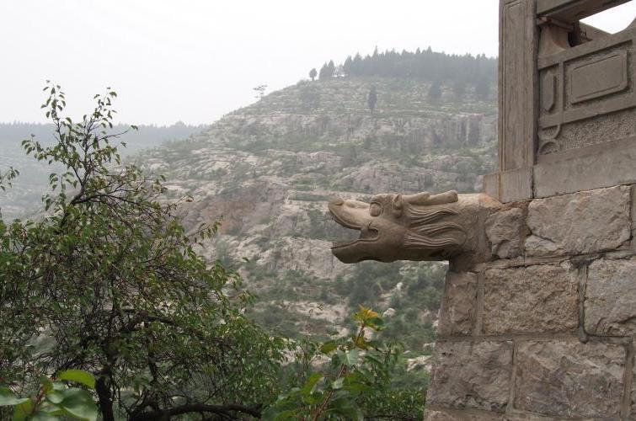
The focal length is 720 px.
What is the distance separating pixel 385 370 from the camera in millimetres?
5266

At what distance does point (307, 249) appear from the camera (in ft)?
187

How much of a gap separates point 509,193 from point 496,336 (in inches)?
24.5

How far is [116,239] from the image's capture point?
746 cm

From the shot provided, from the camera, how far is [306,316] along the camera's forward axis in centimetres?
4197

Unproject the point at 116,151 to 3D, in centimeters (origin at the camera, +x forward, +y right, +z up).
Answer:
(820, -230, 68)

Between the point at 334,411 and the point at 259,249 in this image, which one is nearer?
the point at 334,411

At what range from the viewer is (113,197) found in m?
7.86

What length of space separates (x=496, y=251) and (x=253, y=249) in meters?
56.1

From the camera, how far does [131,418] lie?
733 centimetres

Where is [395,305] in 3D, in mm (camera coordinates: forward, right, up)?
(44062, 4763, -5825)

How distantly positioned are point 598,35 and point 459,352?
1703mm

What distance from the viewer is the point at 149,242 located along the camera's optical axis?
7469 mm

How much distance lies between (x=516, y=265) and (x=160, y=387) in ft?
16.8

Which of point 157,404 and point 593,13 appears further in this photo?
point 157,404

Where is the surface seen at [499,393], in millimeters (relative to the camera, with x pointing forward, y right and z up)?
(2998, 757, -766)

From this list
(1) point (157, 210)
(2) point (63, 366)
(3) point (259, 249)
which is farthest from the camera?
(3) point (259, 249)

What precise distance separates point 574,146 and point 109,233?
5.41 meters

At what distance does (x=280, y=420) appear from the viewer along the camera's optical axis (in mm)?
2898

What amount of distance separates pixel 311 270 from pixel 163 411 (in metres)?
47.5

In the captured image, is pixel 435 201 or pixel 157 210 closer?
pixel 435 201

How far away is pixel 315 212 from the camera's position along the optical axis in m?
61.7

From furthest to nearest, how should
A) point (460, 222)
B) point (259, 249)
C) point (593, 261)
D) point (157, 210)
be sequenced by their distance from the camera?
point (259, 249) > point (157, 210) > point (460, 222) > point (593, 261)
